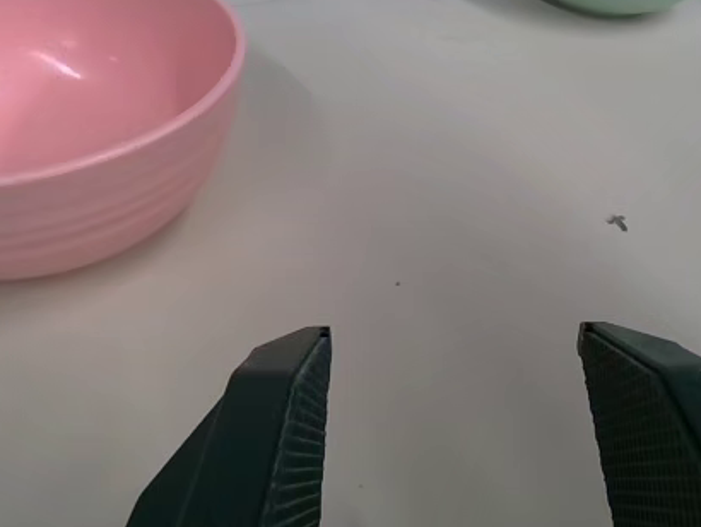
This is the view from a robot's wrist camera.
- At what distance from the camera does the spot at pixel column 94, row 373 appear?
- 0.188 m
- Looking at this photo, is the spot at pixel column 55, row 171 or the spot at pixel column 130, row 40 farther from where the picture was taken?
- The spot at pixel column 130, row 40
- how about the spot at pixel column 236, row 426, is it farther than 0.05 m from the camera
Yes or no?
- Yes
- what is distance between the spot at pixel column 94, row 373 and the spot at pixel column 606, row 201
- 0.188 m
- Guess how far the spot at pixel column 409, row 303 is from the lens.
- 0.210 m
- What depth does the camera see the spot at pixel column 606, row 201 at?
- 0.253 m
